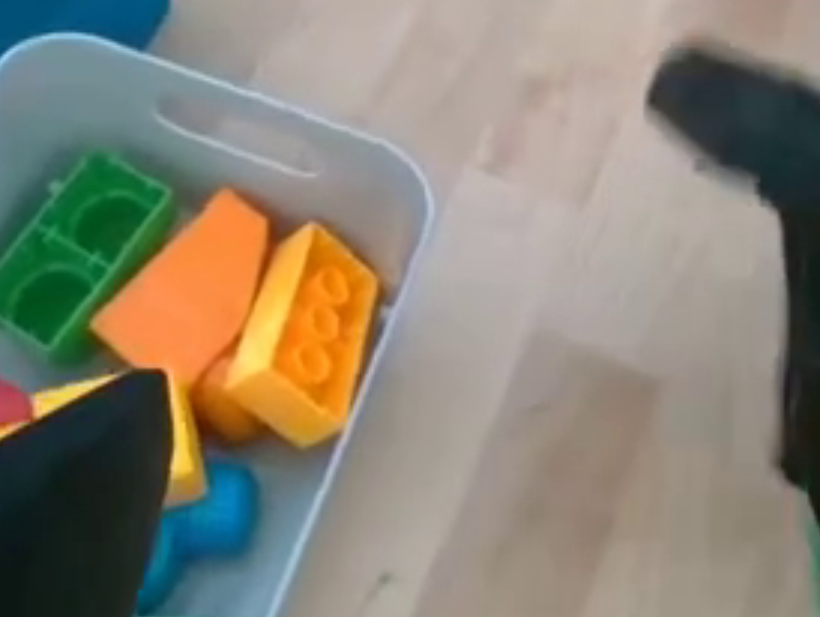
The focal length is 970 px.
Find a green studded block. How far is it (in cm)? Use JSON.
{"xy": [73, 247], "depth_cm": 30.1}
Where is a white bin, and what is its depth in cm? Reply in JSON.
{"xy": [318, 160], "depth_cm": 29.1}
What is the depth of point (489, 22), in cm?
40.4
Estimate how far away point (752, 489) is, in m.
0.32
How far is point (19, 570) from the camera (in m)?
0.07
